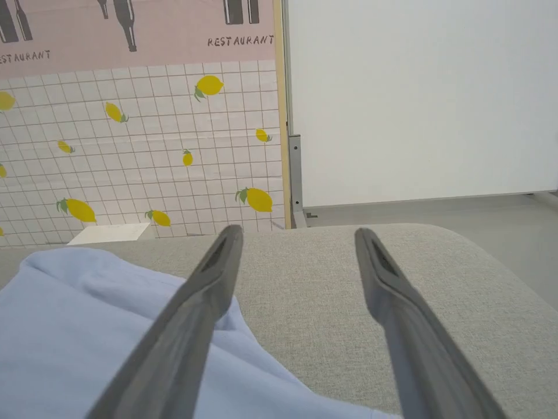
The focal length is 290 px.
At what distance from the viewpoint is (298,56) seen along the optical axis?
3.008ft

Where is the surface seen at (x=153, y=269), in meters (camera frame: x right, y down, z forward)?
(-0.162, 0.077, 0.374)

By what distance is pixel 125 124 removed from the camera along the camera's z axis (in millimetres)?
827

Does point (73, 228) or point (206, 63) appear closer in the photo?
point (206, 63)

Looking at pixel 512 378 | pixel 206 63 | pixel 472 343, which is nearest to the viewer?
pixel 512 378

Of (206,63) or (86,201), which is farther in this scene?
(86,201)

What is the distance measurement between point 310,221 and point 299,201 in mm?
102

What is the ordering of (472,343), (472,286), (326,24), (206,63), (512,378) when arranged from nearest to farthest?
(512,378) → (472,343) → (472,286) → (206,63) → (326,24)

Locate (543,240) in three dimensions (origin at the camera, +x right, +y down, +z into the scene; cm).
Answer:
(89.1, 10.5, 90.9)

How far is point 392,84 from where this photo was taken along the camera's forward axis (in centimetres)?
95.4

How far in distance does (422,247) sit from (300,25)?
0.800 metres

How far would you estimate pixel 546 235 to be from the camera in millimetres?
930

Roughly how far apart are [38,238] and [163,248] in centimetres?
87.5

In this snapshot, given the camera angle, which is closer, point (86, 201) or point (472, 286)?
point (472, 286)

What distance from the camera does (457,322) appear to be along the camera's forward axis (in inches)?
10.64

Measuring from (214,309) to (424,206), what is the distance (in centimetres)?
126.6

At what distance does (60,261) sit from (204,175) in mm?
557

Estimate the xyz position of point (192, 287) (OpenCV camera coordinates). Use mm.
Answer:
(-23, 21, 77)

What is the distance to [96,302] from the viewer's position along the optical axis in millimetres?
317

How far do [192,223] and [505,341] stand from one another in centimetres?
88.5

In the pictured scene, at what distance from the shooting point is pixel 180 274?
359 mm

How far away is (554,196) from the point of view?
117.2cm

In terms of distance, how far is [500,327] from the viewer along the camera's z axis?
0.864 ft
